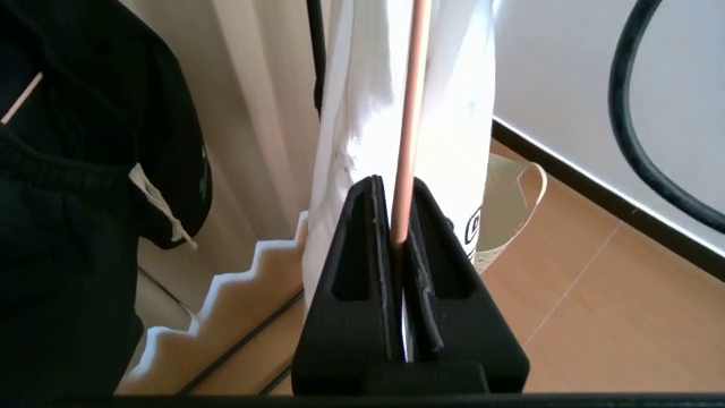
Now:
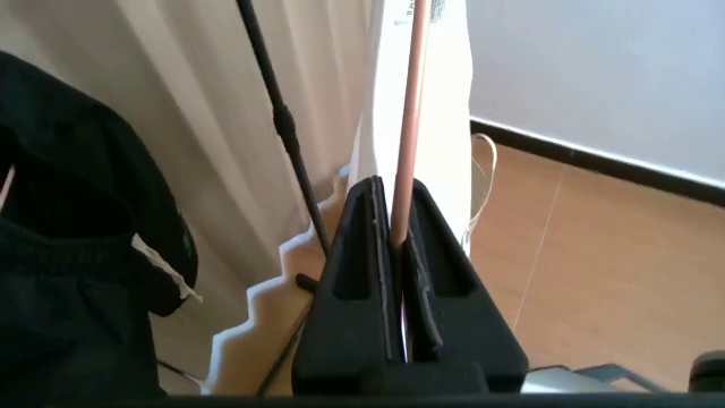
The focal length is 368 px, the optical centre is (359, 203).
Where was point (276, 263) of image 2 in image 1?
[292, 228]
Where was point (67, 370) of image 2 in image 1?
[29, 278]
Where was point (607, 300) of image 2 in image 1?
[615, 376]
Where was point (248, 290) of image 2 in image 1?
[258, 243]
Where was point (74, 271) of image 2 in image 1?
[60, 188]
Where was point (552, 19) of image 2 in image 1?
[658, 62]
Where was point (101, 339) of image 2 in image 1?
[73, 258]
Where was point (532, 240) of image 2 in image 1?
[556, 288]
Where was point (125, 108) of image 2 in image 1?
[181, 40]
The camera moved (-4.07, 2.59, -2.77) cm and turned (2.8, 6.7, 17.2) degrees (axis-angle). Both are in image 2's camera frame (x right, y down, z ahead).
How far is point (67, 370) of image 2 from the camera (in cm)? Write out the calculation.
Same point in image 1: (29, 278)
Lens distortion: small
With the camera's turn undone = (29, 278) rotated by (-2.8, -6.7, -17.2) degrees = (-18, 422)
Parallax in x = -18 - 67 = -85 px
Pixels from centre = -18 - 359 = -377 px
Depth = (focal length · move right - pixels from centre · move ahead) / parallax = (368 · (-4.07) - (-377) · (-2.77)) / (-85) = (-1497.76 - 1044.29) / (-85) = -2542.05 / (-85) = 29.9 cm
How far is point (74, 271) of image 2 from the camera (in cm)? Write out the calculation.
Same point in image 1: (60, 188)
Lens distortion: small
With the camera's turn undone = (60, 188) rotated by (-2.8, -6.7, -17.2) degrees = (-8, 312)
Parallax in x = -8 - 74 = -82 px
Pixels from centre = -8 - 359 = -367 px
Depth = (focal length · move right - pixels from centre · move ahead) / parallax = (368 · (-4.07) - (-367) · (-2.77)) / (-82) = (-1497.76 - 1016.59) / (-82) = -2514.35 / (-82) = 30.7 cm
